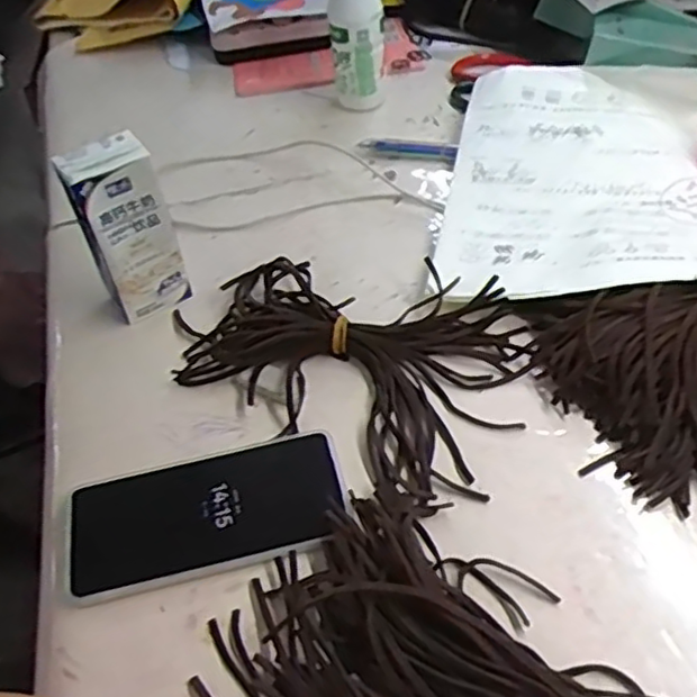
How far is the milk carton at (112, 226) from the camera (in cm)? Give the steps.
Opposite edges: (92, 141), (166, 307)
Actual span across the view ≈ 13.0 cm
Span in pixels = √((166 − 92)² + (307 − 141)²) = 182 px
Focal length ≈ 730 px
Depth = focal length × actual span ÷ span in pixels = 730 × 13.0 ÷ 182 = 52.1 cm
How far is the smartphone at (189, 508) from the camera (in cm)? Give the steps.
Opposite edges: (68, 549), (341, 482)
Actual span across the view ≈ 16.8 cm
Span in pixels = √((341 − 68)² + (549 − 482)²) = 281 px
Depth = focal length × actual span ÷ span in pixels = 730 × 16.8 ÷ 281 = 43.6 cm
